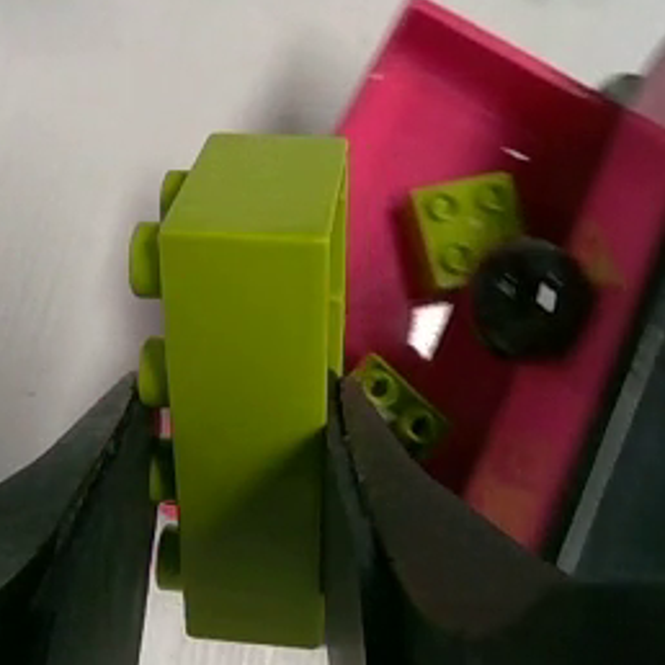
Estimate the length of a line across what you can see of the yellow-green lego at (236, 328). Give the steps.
Real size ≈ 7.7 cm
Edges: (230, 639), (240, 134)
Apparent size = √((240 - 230)² + (639 - 134)²) = 505 px
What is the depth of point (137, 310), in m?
0.378
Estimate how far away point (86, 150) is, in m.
0.386
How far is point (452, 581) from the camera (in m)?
0.077
